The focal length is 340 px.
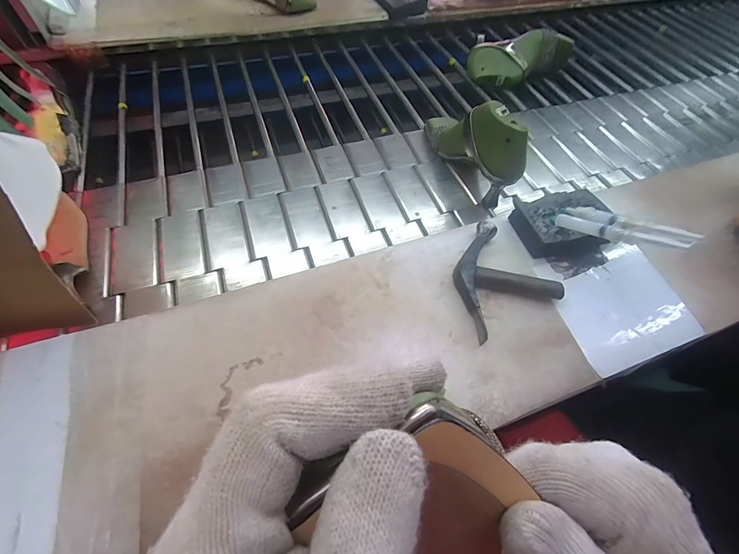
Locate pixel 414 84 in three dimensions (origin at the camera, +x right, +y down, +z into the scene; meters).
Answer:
(0.107, -0.459, 0.813)

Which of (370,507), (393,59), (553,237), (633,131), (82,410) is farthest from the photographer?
(393,59)

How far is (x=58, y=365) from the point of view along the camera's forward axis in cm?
35.4

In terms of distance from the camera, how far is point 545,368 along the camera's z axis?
394mm

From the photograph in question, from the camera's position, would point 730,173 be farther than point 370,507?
Yes

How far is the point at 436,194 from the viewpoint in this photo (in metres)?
0.608

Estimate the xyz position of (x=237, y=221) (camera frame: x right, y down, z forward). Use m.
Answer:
(-0.209, -0.087, 0.540)

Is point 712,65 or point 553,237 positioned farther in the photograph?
point 712,65

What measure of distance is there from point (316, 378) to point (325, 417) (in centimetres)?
1.5

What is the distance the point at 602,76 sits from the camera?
88.5 cm

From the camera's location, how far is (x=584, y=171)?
26.19 inches

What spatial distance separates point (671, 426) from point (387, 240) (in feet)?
1.937

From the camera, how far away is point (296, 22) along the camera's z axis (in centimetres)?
84.0

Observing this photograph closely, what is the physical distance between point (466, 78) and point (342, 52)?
1.063ft

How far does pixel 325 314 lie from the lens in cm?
40.7

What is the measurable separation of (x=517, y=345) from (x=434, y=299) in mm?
112

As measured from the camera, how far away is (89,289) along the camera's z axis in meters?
0.460

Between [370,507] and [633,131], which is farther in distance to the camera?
[633,131]

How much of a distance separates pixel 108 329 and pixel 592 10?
1532 millimetres

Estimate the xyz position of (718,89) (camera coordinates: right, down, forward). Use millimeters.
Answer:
(877, -469, 855)

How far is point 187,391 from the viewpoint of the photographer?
352 millimetres

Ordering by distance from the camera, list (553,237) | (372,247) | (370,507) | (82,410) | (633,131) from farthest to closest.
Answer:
(633,131)
(372,247)
(553,237)
(82,410)
(370,507)

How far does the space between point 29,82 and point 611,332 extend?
0.993 meters
